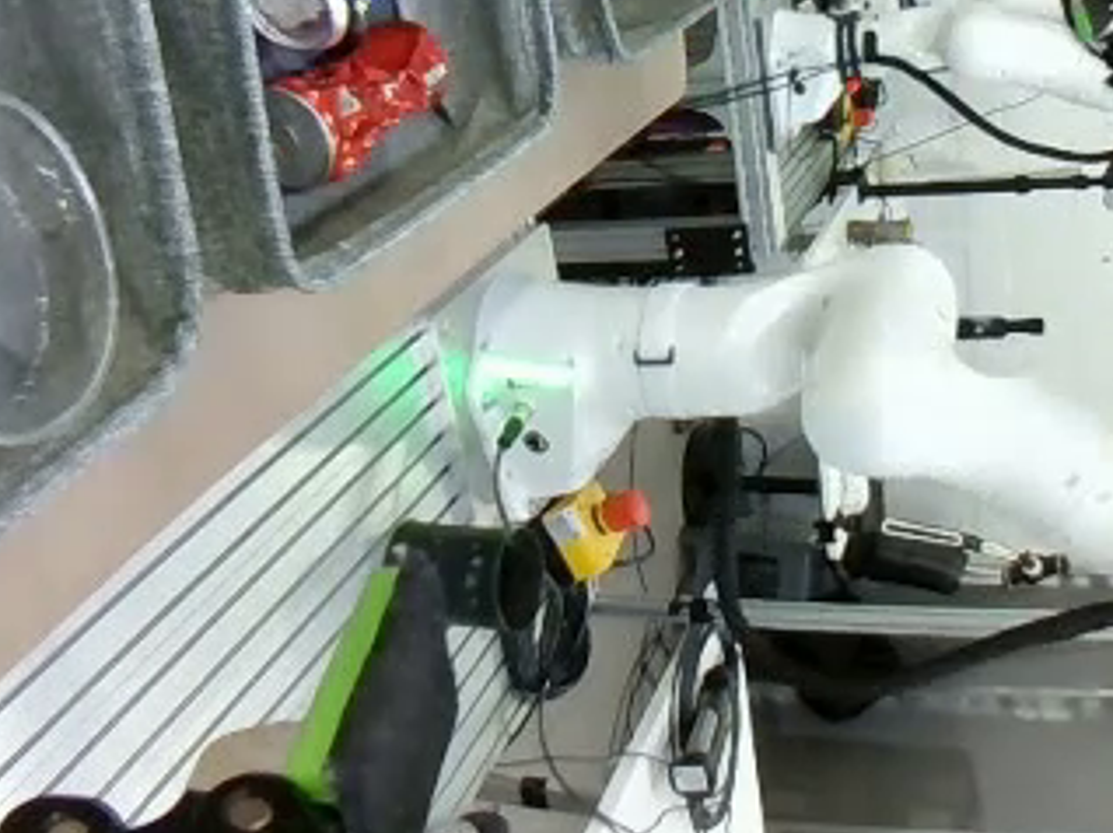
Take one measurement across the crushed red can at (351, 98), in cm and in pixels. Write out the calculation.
Actual size ≈ 4.4 cm
Edge pixels: (330, 62), (377, 144)
Apparent size = √((377 - 330)² + (144 - 62)²) = 95 px
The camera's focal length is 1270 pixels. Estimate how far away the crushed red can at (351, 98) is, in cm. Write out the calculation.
Depth = focal length · actual size / apparent size = 1270 · 4.4 / 95 = 58.8 cm
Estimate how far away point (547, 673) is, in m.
1.13
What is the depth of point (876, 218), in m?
2.67
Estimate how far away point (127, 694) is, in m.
0.64
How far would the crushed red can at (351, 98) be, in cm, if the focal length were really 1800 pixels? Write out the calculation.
Depth = focal length · actual size / apparent size = 1800 · 4.4 / 95 = 83.4 cm
